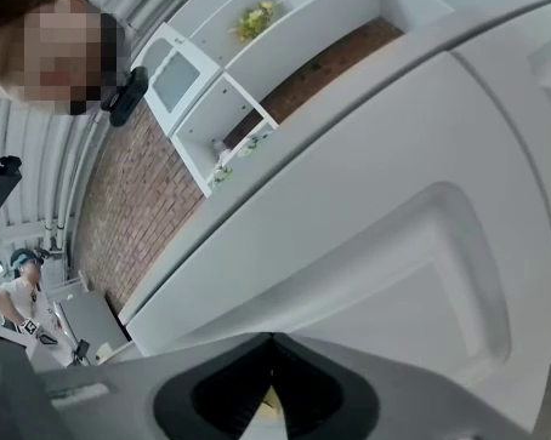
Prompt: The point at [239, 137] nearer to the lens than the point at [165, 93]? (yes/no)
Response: no

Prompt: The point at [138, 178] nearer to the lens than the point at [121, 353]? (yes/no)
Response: no

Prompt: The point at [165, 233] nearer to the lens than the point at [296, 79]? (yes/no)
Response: no

